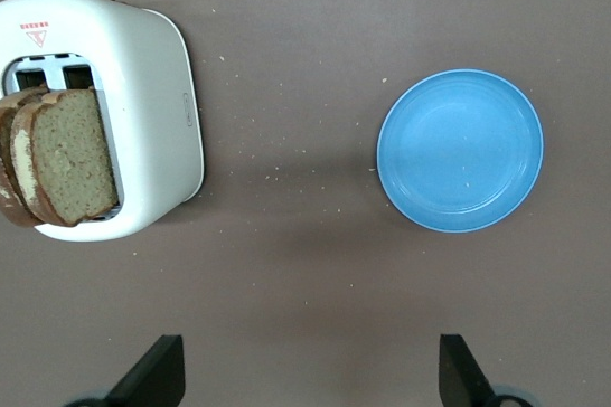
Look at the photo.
Let me know the depth of the blue plate at (460, 148). Answer in millimetres. A rough figure will do.
535 millimeters

Hey, how wide's the blue plate at (460, 148) in millimetres? A rough figure will do.
197 millimeters

For a two-finger grasp, how wide is the tan bread slice at (59, 148) in millimetres? A rough figure will do.
77 millimeters

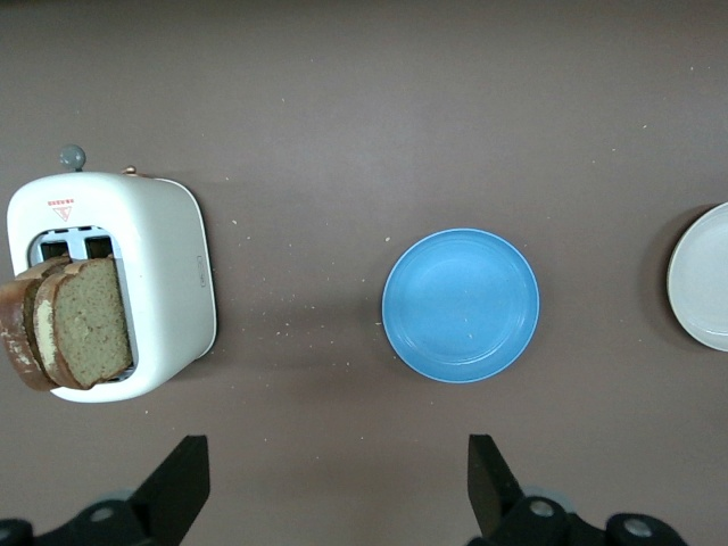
Let me know the depth of the tan bread slice at (82, 334). Answer in millimetres. A rough figure will do.
371 millimeters

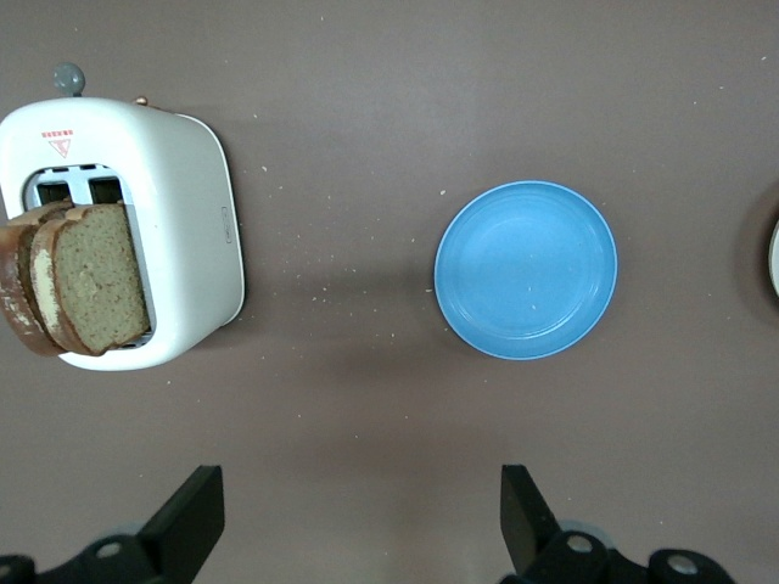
Let me know the depth of the toaster at (88, 151). Answer in millimetres. A rough figure will do.
357 millimeters

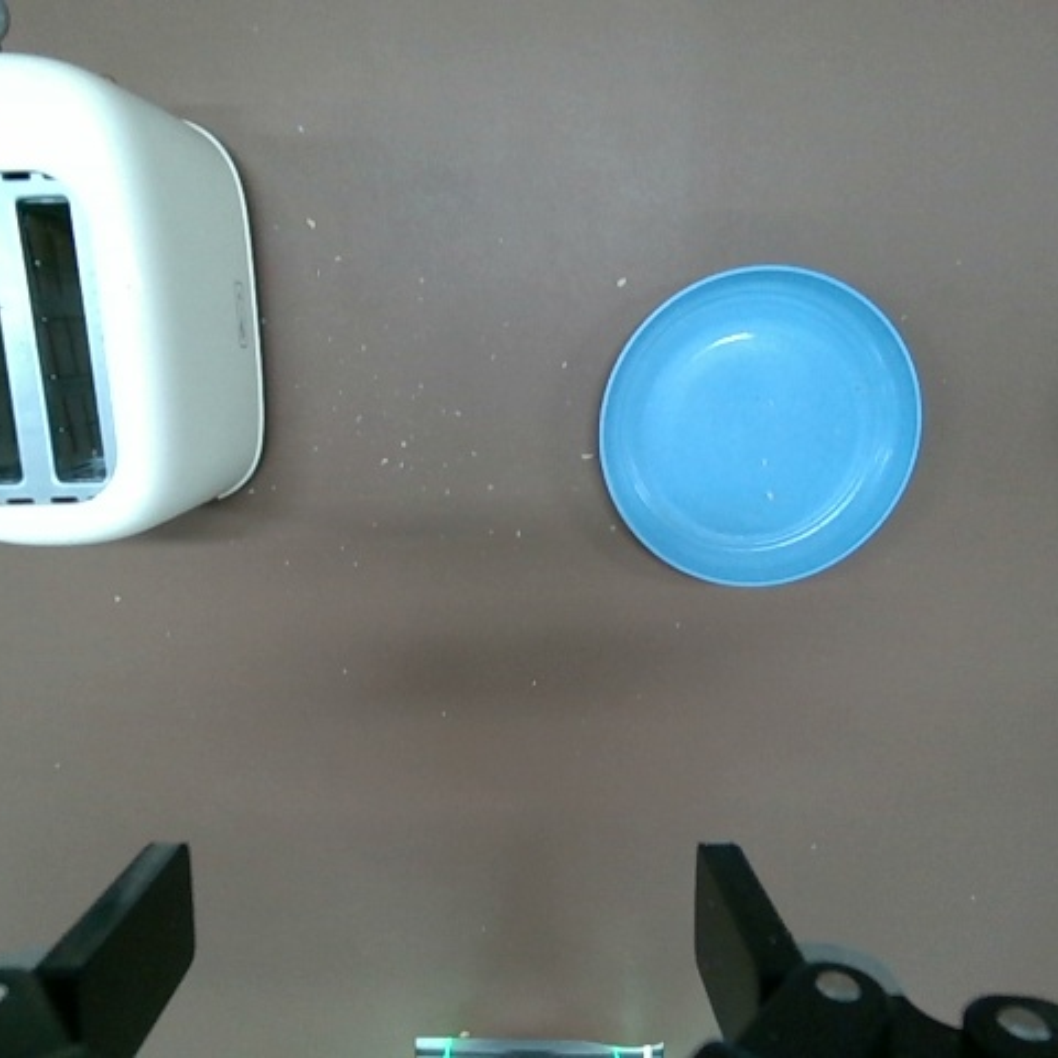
Let me know the depth of the blue plate at (761, 408). Answer in millimetres. A rough figure will do.
543 millimeters

